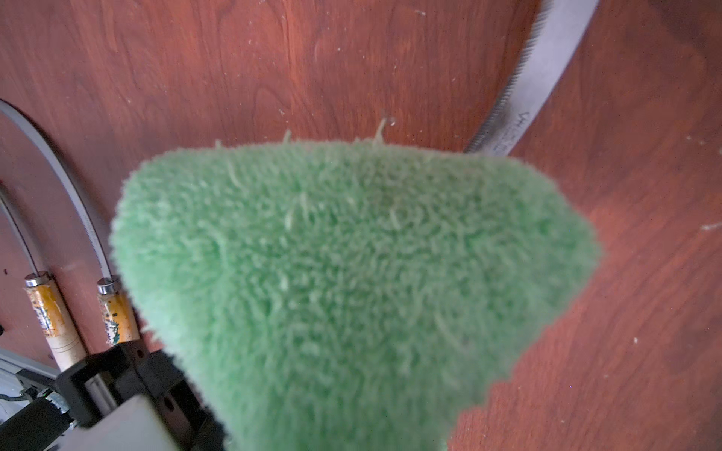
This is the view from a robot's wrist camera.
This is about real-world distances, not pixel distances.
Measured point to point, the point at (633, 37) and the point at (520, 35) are 38 millimetres apart.
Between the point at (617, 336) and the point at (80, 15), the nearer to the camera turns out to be the point at (617, 336).
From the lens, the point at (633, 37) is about 93 millimetres away.
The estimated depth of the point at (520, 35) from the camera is 102 millimetres.
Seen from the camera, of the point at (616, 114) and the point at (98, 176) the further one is the point at (98, 176).
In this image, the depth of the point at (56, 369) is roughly 375 millimetres.
